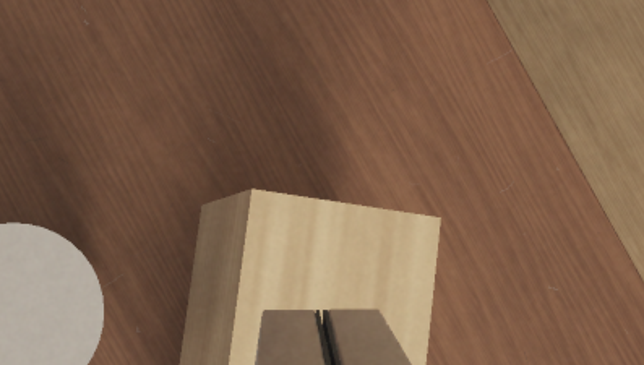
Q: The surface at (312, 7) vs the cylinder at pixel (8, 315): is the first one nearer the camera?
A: no
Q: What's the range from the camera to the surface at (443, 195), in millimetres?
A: 325
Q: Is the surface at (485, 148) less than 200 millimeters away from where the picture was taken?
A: no
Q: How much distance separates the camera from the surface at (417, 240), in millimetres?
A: 230
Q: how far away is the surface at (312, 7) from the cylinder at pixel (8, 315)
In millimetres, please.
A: 164
